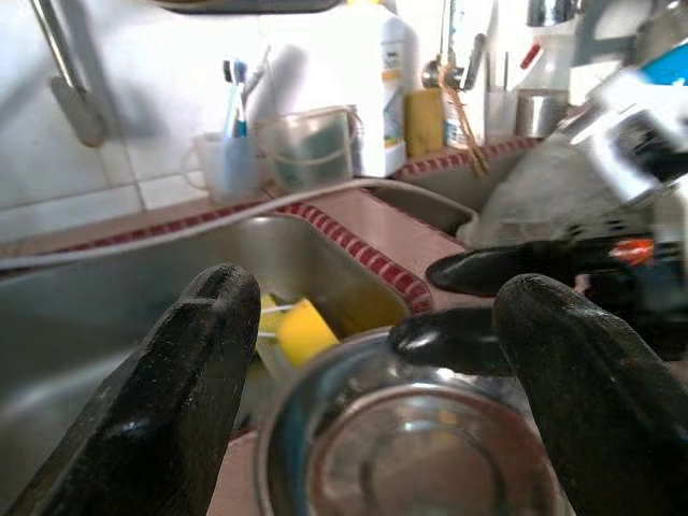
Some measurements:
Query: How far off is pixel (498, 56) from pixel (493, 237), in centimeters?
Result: Approximately 26.5 cm.
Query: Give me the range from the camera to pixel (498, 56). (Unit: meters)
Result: Approximately 0.630 m.
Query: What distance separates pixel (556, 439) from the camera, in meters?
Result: Approximately 0.078 m.
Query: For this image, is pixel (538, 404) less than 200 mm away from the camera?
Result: Yes.
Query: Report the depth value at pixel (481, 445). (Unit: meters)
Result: Approximately 0.205 m.
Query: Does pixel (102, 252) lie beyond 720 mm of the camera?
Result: No.
